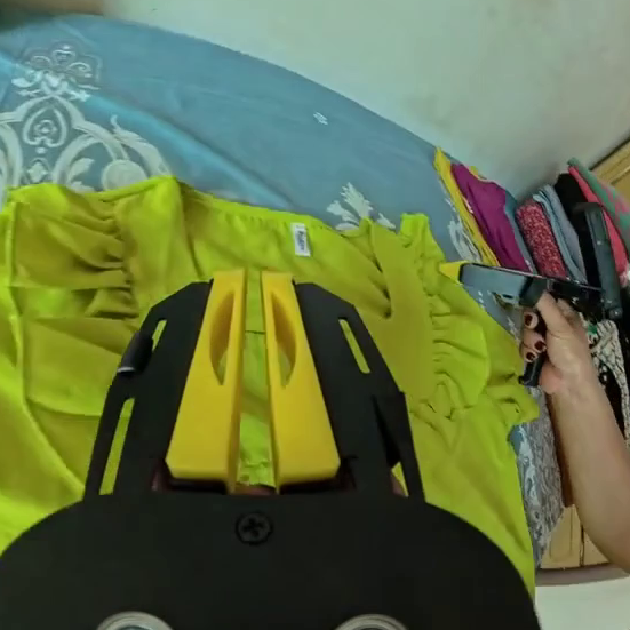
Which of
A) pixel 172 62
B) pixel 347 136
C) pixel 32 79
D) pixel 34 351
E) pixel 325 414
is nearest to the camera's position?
pixel 325 414

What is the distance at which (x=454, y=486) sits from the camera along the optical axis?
363mm

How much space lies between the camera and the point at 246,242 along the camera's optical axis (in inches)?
11.75

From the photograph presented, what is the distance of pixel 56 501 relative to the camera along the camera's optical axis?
0.125m

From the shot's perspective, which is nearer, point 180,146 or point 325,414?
point 325,414

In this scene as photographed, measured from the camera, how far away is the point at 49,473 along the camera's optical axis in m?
0.129

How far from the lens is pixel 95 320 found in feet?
0.566

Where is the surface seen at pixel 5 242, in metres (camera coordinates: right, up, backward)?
(-0.197, 0.043, -0.139)

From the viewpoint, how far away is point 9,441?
0.392 feet

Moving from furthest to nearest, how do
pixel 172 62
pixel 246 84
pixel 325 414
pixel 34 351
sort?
1. pixel 246 84
2. pixel 172 62
3. pixel 34 351
4. pixel 325 414

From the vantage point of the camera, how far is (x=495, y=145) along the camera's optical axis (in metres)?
0.924

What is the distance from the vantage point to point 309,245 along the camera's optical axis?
1.149ft

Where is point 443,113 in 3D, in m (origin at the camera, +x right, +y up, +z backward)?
(0.372, 0.526, -0.743)

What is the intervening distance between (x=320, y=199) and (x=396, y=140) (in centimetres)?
38.9

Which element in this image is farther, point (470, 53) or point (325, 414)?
point (470, 53)

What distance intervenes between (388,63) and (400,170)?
9.94 inches

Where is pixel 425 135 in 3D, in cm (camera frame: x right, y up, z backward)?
(33.5, 49.4, -81.0)

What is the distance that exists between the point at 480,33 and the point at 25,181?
0.885 meters

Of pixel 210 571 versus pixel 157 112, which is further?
pixel 157 112

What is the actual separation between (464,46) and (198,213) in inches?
29.13

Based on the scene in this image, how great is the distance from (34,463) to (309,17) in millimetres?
703

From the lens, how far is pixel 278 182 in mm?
363

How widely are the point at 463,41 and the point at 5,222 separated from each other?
0.871m
